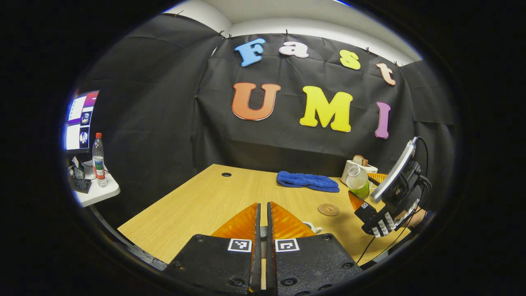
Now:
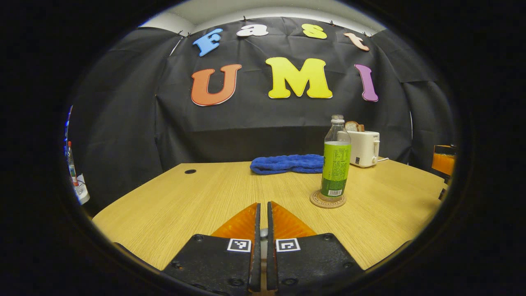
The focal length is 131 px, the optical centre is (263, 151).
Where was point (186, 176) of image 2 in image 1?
[223, 178]
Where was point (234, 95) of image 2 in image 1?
[271, 116]
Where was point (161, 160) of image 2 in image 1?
[193, 157]
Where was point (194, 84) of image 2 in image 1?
[236, 96]
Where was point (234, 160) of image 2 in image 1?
[262, 170]
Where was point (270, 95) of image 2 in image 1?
[301, 122]
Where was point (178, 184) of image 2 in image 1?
[216, 184]
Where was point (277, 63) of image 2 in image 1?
[312, 93]
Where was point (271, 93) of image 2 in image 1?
[302, 120]
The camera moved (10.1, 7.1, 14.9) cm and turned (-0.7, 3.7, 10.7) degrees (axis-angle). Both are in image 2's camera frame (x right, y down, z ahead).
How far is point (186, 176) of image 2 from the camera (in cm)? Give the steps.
Match in image 1: (223, 178)
Lens distortion: too large to triangulate
Depth ≈ 43.6 cm
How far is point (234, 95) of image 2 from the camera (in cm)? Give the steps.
Match in image 1: (271, 116)
Lens distortion: too large to triangulate
Depth ≈ 59.6 cm
